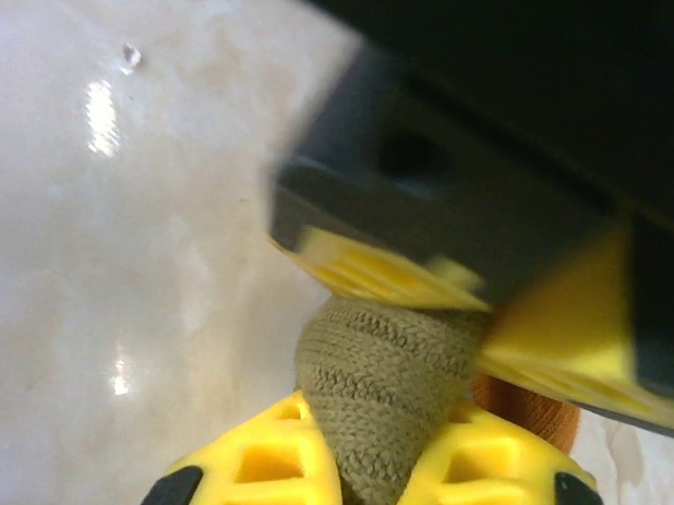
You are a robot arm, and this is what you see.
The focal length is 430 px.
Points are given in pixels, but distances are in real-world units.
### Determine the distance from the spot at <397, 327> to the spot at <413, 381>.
9 mm

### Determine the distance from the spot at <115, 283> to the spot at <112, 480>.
40 mm

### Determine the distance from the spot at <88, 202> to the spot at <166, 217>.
16 mm

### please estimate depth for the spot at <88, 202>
90 mm

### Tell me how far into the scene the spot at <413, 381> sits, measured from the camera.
67 mm

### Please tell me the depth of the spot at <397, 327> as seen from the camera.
69 mm

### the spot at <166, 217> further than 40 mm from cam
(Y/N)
Y

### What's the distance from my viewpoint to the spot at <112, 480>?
86 mm

